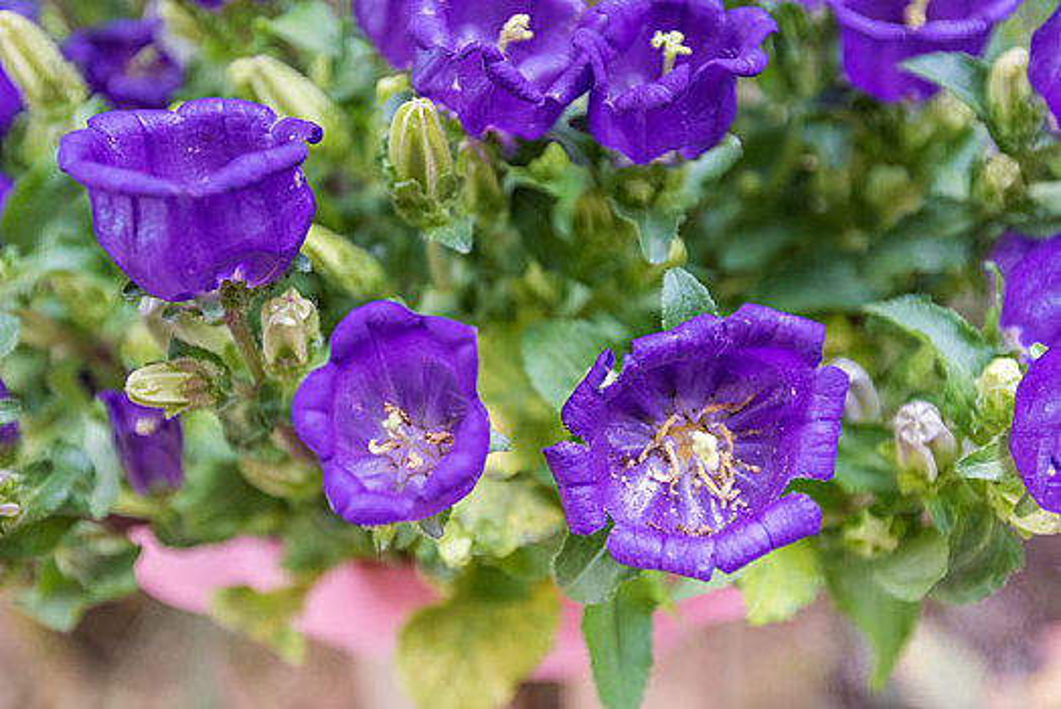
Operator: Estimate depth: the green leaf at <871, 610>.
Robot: About 31.9 cm.
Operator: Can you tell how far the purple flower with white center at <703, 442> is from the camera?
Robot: About 28.5 cm.
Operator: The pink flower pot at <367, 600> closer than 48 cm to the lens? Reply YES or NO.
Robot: YES.
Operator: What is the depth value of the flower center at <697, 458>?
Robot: About 29.4 cm.
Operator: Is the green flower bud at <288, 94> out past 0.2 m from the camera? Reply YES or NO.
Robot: YES.
